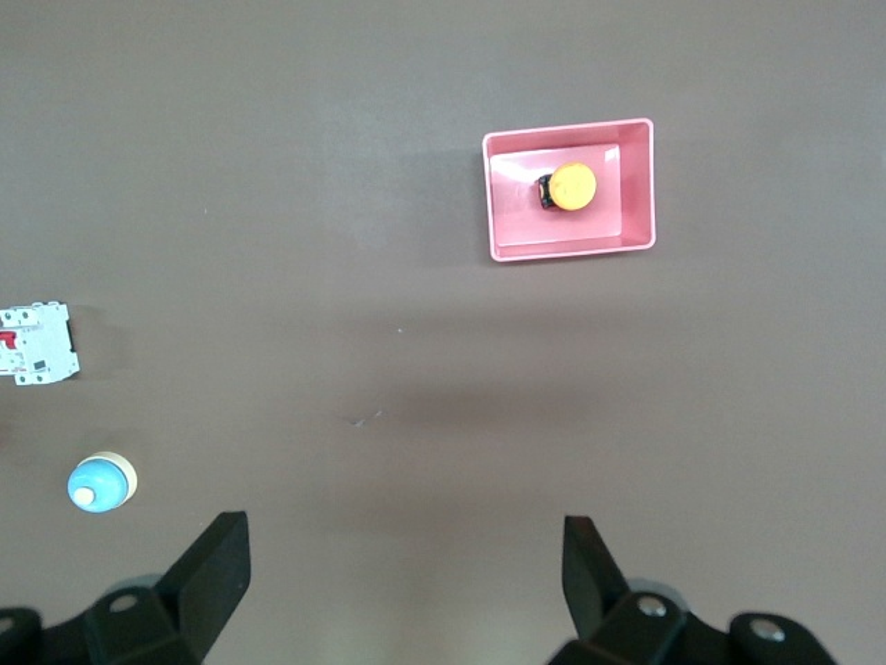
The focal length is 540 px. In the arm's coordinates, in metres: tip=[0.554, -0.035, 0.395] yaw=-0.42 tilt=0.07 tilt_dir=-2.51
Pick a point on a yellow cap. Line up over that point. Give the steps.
Yellow cap: pixel (573, 180)
Where the gripper would land: (444, 326)
Gap right in the image ≈ 0.112 m
Gap up in the image ≈ 0.135 m
Image right, in the arm's axes = (cos(yaw), sin(yaw)) = (cos(-0.42), sin(-0.42)) = (0.913, -0.408)
Image up, in the arm's axes = (-sin(yaw), cos(yaw)) = (0.408, 0.913)
Move = gap right × image right + gap up × image up = 0.112 × (0.913, -0.408) + 0.135 × (0.408, 0.913) = (0.157, 0.078) m
New position = tip + move = (0.554, -0.035) + (0.157, 0.078) = (0.711, 0.043) m
Distance to move = √(0.157² + 0.078²) = 0.175 m
Lined up already (within 0.02 m)? 0.175 ≥ 0.02, so no
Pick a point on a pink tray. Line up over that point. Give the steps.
Pink tray: pixel (616, 222)
Where the gripper would land: (444, 326)
Gap right in the image ≈ 0.172 m
Gap up in the image ≈ 0.104 m
Image right, in the arm's axes = (cos(yaw), sin(yaw)) = (cos(-0.42), sin(-0.42)) = (0.913, -0.408)
Image up, in the arm's axes = (-sin(yaw), cos(yaw)) = (0.408, 0.913)
Move = gap right × image right + gap up × image up = 0.172 × (0.913, -0.408) + 0.104 × (0.408, 0.913) = (0.199, 0.025) m
New position = tip + move = (0.554, -0.035) + (0.199, 0.025) = (0.753, -0.010) m
Distance to move = √(0.199² + 0.025²) = 0.201 m
Lined up already (within 0.02 m)? 0.201 ≥ 0.02, so no
